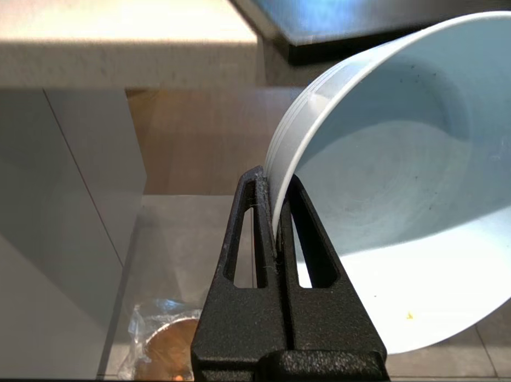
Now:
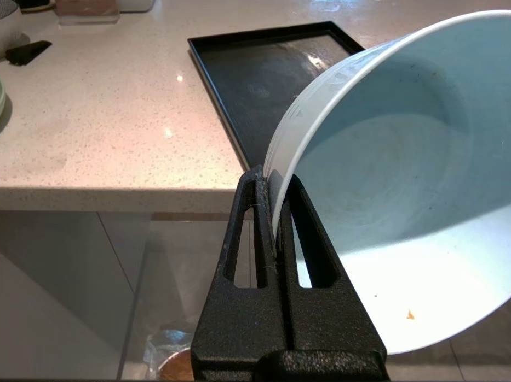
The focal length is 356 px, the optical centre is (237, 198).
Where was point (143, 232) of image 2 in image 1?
[134, 201]
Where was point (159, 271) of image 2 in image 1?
[152, 246]
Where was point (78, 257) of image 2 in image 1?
[50, 205]
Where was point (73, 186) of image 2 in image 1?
[11, 39]
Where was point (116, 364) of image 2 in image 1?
[101, 342]
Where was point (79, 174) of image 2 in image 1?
[22, 30]
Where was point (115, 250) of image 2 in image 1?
[99, 211]
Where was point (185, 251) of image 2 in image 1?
[181, 226]
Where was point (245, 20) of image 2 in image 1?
out of view
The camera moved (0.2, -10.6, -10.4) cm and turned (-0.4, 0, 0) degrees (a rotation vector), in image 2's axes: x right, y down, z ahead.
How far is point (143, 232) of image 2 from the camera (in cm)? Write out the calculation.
Same point in image 1: (134, 201)
Lens distortion: small
With the camera's turn undone = (134, 201) rotated by (0.4, 0, 0) degrees = (134, 199)
Disparity in y = 199 - 232 = -33 px
Pixels from centre = 199 - 198 = 1 px
Depth = (focal length · move down - pixels from centre · move ahead) / disparity = (356 · (-10.6) - 1 · (-10.4)) / (-33) = (-3773.6 - (-10.4)) / (-33) = -3763.2 / (-33) = 114.0 cm
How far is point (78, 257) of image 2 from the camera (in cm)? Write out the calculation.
Same point in image 1: (50, 205)
Lens distortion: small
With the camera's turn undone = (50, 205) rotated by (0.4, 0, 0) degrees = (50, 203)
Disparity in y = 203 - 257 = -54 px
Pixels from centre = 203 - 198 = 5 px
Depth = (focal length · move down - pixels from centre · move ahead) / disparity = (356 · (-10.6) - 5 · (-10.4)) / (-54) = (-3773.6 - (-52)) / (-54) = -3721.6 / (-54) = 68.9 cm
